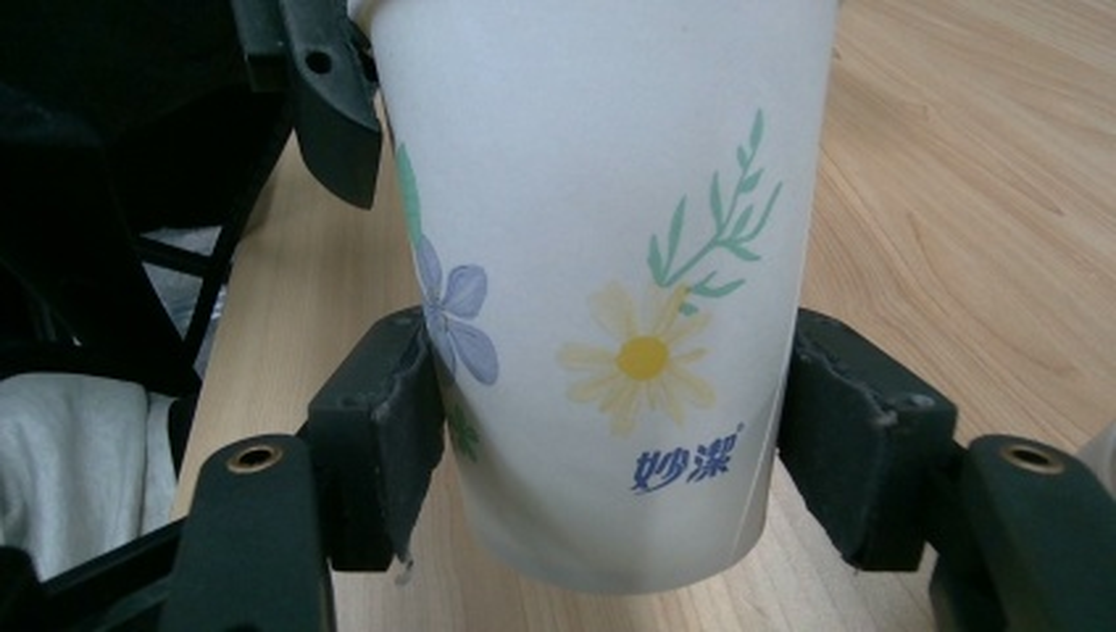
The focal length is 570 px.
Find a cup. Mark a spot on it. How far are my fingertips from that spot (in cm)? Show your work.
Where the fingertips would meet: at (601, 359), depth ≈ 11.2 cm
Cup: at (606, 264), depth ≈ 6.6 cm
Ahead = object depth - fingertip depth = 6.6 - 11.2 = -4.6 cm
Right of the fingertips ≈ -0.3 cm
Down from the fingertips ≈ -1.4 cm
Total distance = √(ahead² + right² + down²) = √((-4.6)² + (-0.3)² + (-1.4)²) = 4.8 cm
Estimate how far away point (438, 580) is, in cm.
19.6
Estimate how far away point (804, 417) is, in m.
0.085
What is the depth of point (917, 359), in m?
0.223
